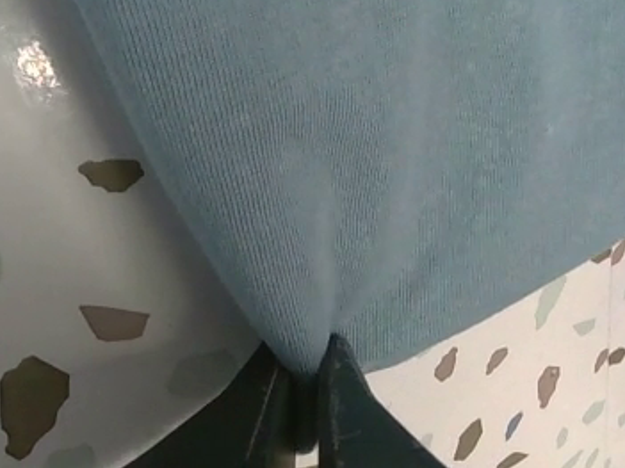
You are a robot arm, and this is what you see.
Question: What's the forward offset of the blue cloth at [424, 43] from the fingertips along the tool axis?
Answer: I'd say 0.033 meters.

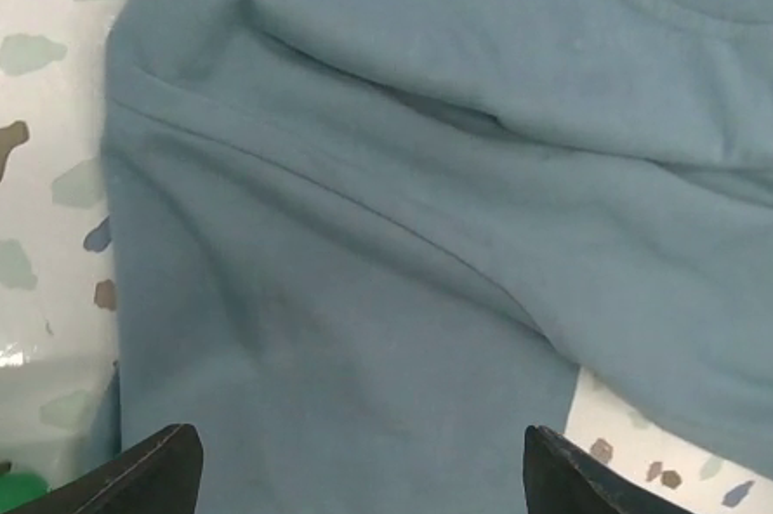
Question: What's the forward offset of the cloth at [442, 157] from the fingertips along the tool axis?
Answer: I'd say 0.115 meters.

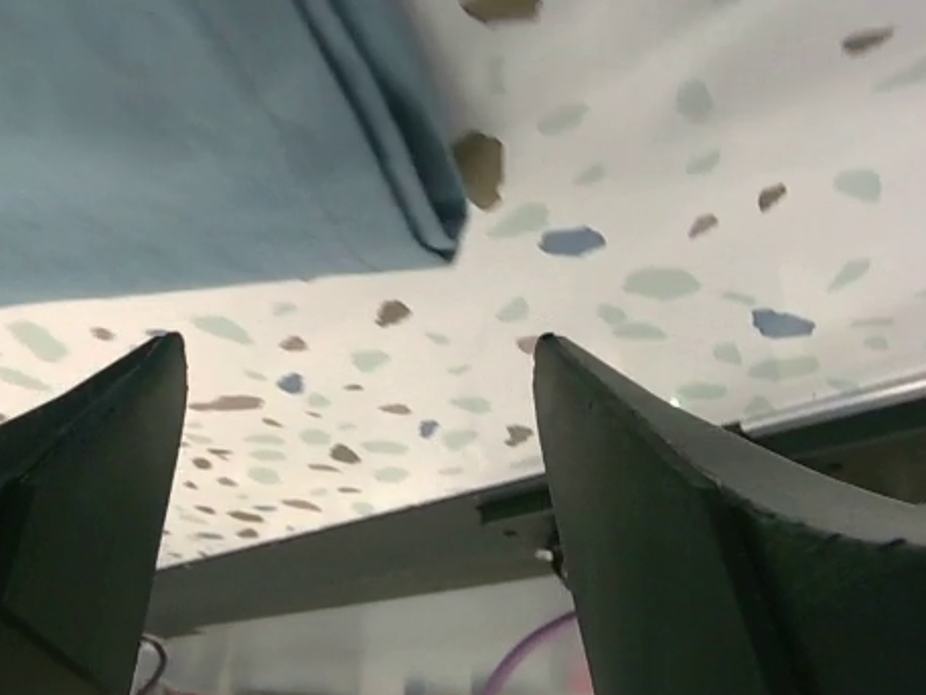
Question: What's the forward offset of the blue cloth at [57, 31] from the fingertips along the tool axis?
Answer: I'd say 0.051 meters.

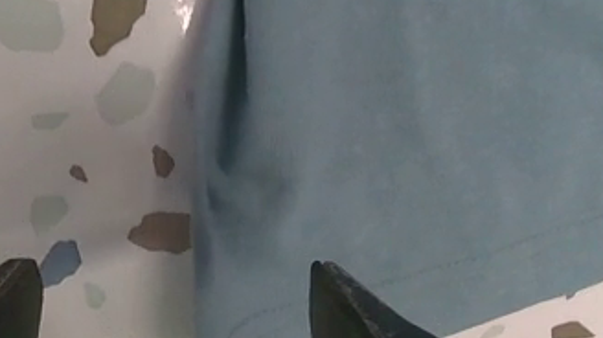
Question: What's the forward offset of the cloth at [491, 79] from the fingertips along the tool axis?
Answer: I'd say 0.058 meters.

